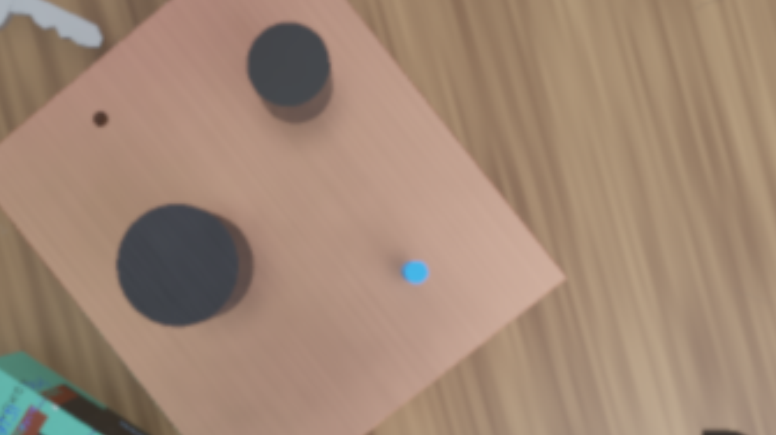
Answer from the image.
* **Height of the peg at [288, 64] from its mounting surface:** 2.2cm
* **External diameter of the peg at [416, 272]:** 0.5cm
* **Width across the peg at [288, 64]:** 1.8cm
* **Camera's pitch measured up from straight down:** 4°
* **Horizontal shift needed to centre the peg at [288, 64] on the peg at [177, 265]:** 5.0cm
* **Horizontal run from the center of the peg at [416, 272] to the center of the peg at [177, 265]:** 5.2cm
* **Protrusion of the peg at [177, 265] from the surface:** 2.7cm
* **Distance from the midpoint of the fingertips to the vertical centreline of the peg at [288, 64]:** 6.7cm
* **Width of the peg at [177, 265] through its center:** 2.7cm
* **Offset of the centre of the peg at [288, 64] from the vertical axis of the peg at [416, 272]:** 5.3cm
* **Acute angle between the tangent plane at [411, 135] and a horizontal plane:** 0°
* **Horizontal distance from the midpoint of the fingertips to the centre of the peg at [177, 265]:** 3.8cm
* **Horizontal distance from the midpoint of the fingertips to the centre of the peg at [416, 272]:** 3.0cm
